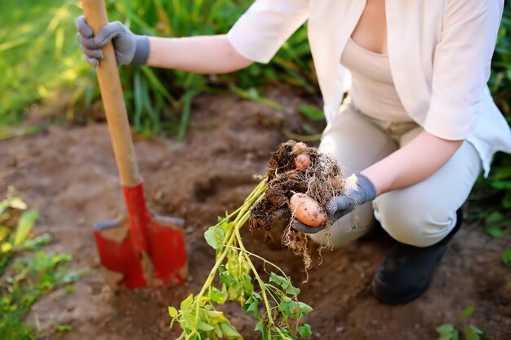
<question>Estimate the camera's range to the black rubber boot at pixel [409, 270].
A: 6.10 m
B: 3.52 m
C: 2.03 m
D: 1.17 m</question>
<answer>C</answer>
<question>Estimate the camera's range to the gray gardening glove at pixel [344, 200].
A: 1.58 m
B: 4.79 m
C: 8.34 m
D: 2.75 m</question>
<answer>A</answer>
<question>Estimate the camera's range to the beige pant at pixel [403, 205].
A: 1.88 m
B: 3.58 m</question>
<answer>A</answer>
